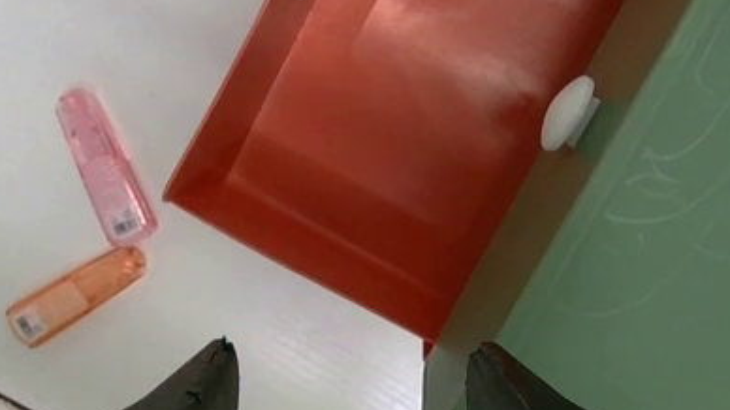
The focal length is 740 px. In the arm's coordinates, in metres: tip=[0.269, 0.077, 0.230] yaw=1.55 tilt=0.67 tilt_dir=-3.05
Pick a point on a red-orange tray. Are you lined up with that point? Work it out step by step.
Red-orange tray: at (317, 192)
Going straight down, the gripper lands at: (388, 224)
Error right in the image ≈ -0.030 m
Error up in the image ≈ 0.013 m
Image right, in the arm's axes = (cos(yaw), sin(yaw)) = (cos(1.55), sin(1.55)) = (0.021, 1.000)
Image up, in the arm's axes = (-sin(yaw), cos(yaw)) = (-1.000, 0.021)
Move = error right · image right + error up · image up = -0.030 · (0.021, 1.000) + 0.013 · (-1.000, 0.021) = (-0.014, -0.030) m
Target = tip + move = (0.269, 0.077) + (-0.014, -0.030) = (0.255, 0.047) m
Distance to move = √((-0.014)² + (-0.030)²) = 0.033 m
Lined up (within 0.02 m)? 0.033 ≥ 0.02, so no
